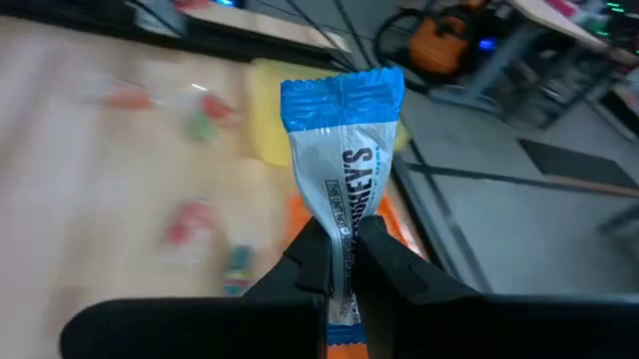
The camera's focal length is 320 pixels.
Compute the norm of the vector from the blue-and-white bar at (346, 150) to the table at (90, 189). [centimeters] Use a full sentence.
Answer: The vector from the blue-and-white bar at (346, 150) to the table at (90, 189) has a length of 29.1 centimetres.
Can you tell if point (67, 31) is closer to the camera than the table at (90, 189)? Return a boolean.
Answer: false
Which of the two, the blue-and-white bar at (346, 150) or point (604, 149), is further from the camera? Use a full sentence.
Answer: For the blue-and-white bar at (346, 150) versus point (604, 149), the deeper object is point (604, 149).
